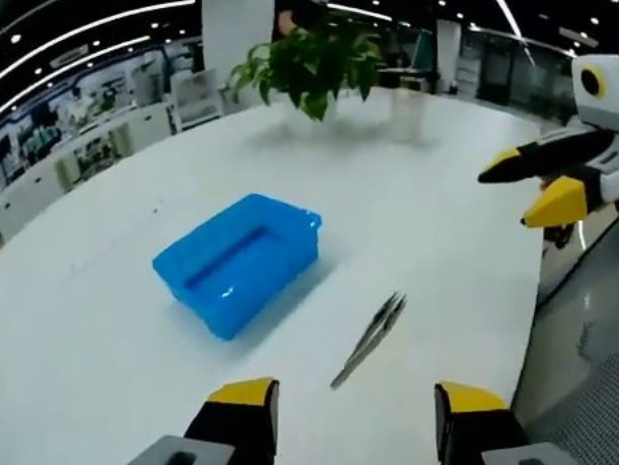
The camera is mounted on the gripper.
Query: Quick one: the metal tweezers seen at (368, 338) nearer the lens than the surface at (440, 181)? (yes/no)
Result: yes
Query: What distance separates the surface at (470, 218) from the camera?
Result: 38.2 cm
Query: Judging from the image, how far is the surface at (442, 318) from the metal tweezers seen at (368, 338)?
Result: 8.0 cm
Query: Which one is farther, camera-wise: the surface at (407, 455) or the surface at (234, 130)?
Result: the surface at (234, 130)
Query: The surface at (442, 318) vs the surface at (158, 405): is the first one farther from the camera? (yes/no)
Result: yes
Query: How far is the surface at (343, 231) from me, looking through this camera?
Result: 37.6 cm
